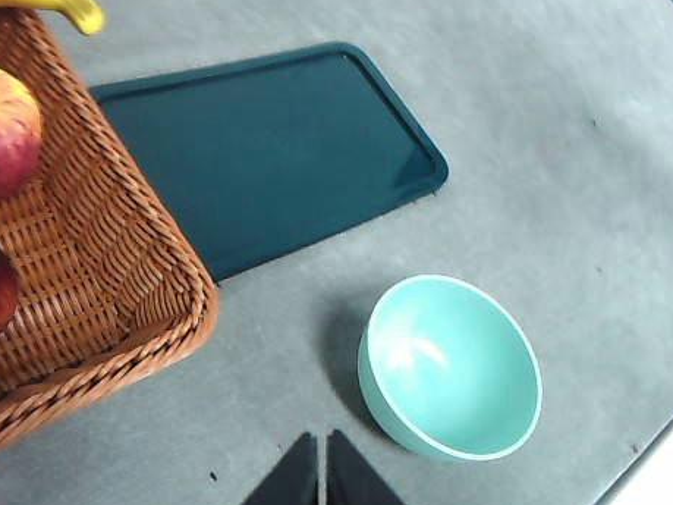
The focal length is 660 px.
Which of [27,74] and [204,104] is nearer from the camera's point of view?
[27,74]

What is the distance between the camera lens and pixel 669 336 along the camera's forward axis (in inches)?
23.06

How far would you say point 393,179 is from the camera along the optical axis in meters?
0.55

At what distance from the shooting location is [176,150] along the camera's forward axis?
47.2 cm

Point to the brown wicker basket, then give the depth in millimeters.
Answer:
(120,226), 372 millimeters

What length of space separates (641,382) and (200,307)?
0.38 m

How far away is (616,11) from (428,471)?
71.4 centimetres

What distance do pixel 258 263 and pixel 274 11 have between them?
0.27 metres

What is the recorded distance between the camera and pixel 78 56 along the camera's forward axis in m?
0.48

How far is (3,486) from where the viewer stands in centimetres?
31.8

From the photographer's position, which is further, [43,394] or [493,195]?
[493,195]

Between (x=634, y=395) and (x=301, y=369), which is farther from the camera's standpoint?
(x=634, y=395)

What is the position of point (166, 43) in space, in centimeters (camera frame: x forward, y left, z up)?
(52.6, 13.2, 16.2)

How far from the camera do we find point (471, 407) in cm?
44.8

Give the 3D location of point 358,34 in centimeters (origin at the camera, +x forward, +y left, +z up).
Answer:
(63.7, -2.0, 20.3)

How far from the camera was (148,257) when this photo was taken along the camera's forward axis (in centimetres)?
36.4

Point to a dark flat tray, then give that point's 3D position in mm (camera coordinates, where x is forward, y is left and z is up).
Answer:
[269, 144], at (511, 51, 82)

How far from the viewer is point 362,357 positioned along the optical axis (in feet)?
1.35

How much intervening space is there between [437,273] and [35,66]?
0.31 metres
